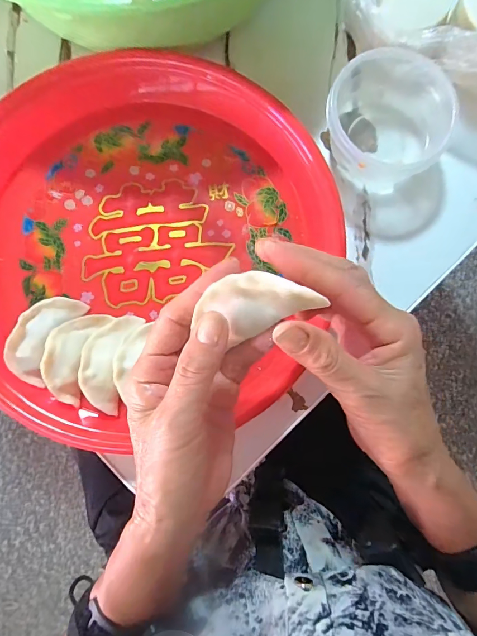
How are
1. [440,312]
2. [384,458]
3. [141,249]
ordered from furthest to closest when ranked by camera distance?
[440,312] > [141,249] > [384,458]

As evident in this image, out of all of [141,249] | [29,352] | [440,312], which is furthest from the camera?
[440,312]

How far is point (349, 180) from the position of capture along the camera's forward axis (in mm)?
342

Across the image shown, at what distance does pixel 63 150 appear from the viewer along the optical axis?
0.346 meters

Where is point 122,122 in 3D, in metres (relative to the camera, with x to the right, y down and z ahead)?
(-0.101, -0.170, 0.349)

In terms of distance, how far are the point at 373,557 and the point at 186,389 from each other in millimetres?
210

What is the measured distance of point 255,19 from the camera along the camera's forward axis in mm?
354

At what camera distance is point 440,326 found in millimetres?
982

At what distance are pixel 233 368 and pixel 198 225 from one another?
15.8 centimetres

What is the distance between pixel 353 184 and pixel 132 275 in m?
0.210

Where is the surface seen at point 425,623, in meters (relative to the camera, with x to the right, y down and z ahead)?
(0.104, 0.170, 0.192)

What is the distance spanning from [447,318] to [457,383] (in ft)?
0.567

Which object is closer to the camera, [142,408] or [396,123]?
[142,408]

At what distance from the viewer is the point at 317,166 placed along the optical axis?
1.037ft

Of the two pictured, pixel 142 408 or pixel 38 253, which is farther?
pixel 38 253

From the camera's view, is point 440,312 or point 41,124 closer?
point 41,124

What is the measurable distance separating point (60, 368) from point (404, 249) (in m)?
0.310

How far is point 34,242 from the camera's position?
1.094ft

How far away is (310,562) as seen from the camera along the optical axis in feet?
0.964

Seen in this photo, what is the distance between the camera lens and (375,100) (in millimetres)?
348

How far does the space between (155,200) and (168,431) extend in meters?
0.223

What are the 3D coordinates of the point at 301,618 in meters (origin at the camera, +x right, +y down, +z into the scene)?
(0.035, 0.165, 0.193)

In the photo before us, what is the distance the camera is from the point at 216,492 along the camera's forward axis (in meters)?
0.220
